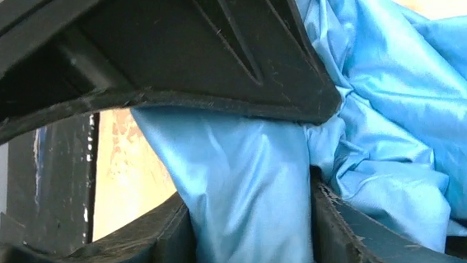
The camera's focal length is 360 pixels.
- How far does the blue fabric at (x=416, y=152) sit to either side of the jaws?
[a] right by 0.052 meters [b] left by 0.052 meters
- [a] right by 0.052 meters
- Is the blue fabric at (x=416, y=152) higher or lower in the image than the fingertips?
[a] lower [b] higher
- [b] higher
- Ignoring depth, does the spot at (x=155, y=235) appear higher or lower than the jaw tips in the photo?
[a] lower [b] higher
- [a] lower
